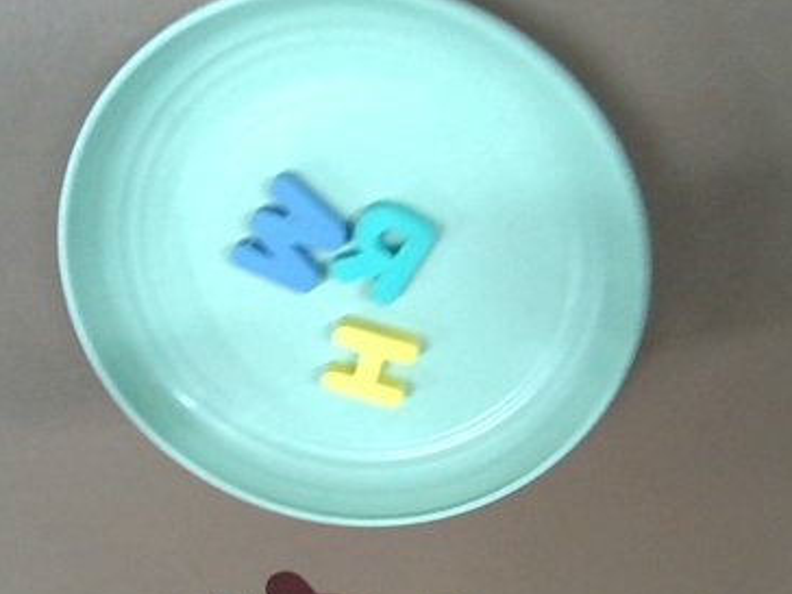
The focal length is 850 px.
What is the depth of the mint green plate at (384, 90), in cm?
28.3
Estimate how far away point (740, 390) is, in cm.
31.9
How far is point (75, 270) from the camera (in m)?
0.29
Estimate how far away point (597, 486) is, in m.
0.35
